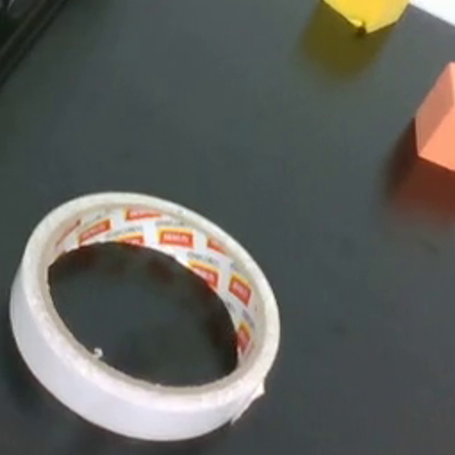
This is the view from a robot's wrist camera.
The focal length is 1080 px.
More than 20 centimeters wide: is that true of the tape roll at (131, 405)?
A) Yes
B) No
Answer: B
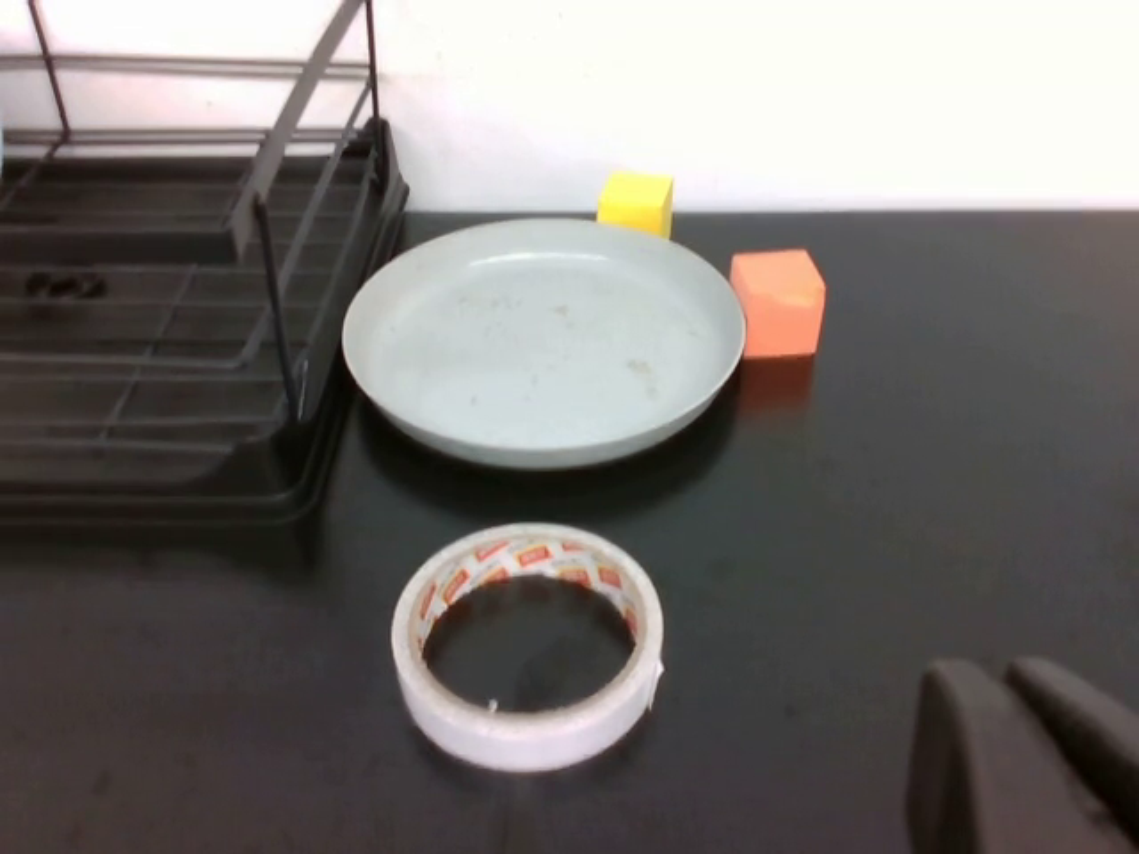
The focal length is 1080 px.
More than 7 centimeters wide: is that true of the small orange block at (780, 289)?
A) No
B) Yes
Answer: A
